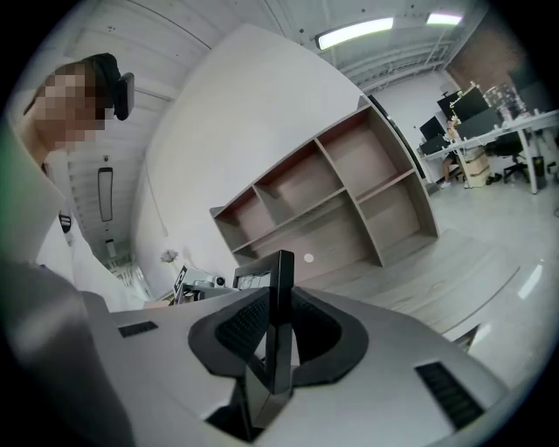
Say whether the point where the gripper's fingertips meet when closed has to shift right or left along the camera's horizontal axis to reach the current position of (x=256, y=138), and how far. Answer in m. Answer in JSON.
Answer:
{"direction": "left", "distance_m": 0.119}

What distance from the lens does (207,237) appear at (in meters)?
0.839

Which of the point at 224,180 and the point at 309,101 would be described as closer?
the point at 309,101

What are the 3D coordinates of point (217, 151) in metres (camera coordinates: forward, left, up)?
(0.708, 0.388, 0.439)

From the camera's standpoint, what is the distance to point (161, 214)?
1013mm

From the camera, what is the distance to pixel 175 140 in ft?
2.714

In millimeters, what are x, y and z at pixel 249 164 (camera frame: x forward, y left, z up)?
(661, 165, 312)

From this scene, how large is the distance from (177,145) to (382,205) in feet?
4.634

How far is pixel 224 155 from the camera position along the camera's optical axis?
69.6 cm

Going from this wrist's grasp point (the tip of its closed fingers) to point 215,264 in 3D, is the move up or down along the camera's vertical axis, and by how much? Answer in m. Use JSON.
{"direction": "down", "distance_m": 0.238}

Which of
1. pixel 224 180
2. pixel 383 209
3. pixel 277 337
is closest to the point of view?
pixel 277 337

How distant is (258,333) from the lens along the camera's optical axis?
0.088 metres

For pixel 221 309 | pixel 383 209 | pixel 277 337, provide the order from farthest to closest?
1. pixel 383 209
2. pixel 277 337
3. pixel 221 309

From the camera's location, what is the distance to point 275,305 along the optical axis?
0.101 m

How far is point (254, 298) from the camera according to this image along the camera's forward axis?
0.088m

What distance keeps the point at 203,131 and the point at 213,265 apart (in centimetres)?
94.4

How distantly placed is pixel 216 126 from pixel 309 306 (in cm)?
100.0

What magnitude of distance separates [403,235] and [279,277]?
618 millimetres

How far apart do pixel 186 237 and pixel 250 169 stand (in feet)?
2.477

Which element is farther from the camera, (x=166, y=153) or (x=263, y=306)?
(x=166, y=153)

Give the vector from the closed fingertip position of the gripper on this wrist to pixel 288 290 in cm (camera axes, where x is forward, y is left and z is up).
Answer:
(-0.1, -1.4, -0.4)

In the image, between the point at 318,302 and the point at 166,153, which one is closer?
the point at 318,302

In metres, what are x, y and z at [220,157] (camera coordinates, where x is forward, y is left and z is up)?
(0.708, 0.359, 0.394)

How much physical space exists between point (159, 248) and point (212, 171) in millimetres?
1130

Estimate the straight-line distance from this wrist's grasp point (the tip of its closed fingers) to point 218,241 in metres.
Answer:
0.810

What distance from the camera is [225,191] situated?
733mm

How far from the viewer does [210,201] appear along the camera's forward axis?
2.559ft
